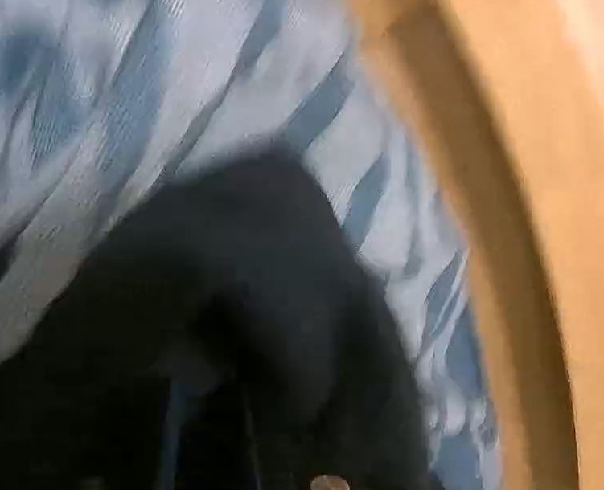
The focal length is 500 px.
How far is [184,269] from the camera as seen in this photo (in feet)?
0.451

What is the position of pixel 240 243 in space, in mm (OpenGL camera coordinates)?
(-19, 0, -151)

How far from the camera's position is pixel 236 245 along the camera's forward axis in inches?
5.88

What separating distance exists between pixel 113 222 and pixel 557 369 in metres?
0.373

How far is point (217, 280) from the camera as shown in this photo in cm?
14.0

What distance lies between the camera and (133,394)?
0.112 m

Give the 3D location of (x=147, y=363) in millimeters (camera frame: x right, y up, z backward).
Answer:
(-39, -31, -120)

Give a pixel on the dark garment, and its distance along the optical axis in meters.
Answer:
(252, 262), 0.149 meters

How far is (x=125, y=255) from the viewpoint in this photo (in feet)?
0.440

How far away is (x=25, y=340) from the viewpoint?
11.2 cm

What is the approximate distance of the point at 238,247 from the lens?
14.9 centimetres

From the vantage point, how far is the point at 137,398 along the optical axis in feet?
0.366

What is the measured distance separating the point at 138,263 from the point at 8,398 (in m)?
0.052
